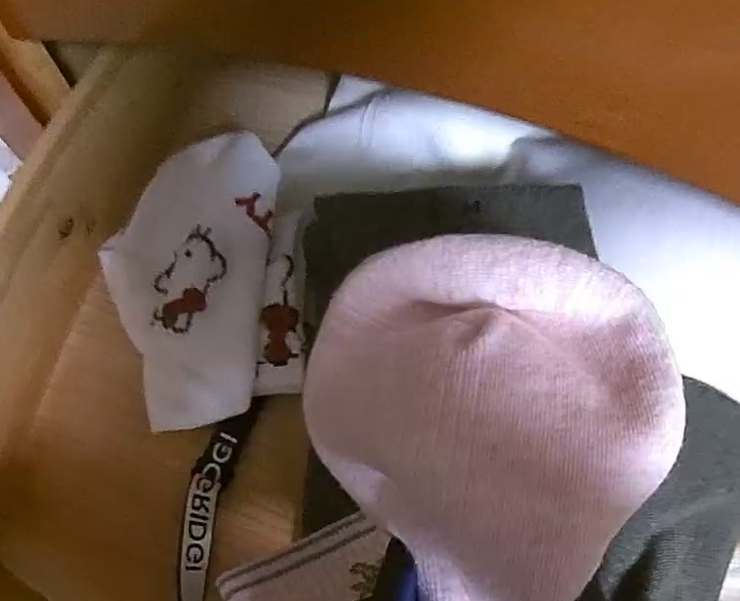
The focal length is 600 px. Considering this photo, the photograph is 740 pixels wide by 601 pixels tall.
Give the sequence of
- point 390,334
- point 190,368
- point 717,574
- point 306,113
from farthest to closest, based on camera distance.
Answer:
point 306,113, point 190,368, point 717,574, point 390,334

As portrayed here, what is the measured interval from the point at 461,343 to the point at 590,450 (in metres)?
0.03

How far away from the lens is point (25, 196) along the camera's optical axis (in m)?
0.19

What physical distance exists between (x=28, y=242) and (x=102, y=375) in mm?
64

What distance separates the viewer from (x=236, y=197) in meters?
0.22

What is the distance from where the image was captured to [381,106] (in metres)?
0.23

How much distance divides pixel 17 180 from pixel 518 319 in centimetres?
18.2

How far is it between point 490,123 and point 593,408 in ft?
0.43

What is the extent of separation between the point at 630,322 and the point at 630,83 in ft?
0.16

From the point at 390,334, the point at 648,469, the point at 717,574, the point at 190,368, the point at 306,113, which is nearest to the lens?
the point at 648,469

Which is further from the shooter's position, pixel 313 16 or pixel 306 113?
pixel 306 113

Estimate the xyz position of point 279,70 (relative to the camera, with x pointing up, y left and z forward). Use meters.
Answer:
(0.112, 0.047, 0.275)

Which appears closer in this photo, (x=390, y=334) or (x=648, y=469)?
(x=648, y=469)

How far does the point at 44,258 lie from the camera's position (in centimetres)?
20.6

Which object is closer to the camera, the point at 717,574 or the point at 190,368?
the point at 717,574

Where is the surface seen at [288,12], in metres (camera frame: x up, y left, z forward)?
(0.066, 0.021, 0.126)

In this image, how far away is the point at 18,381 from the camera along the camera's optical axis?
0.21m

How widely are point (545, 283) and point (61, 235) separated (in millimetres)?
187

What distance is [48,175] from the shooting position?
196 millimetres

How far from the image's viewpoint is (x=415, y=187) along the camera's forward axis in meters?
0.21

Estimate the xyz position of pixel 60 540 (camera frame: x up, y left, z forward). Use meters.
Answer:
(-0.089, 0.130, 0.206)

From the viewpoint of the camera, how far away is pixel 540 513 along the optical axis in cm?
9.7

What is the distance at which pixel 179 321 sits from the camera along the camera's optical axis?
0.21m
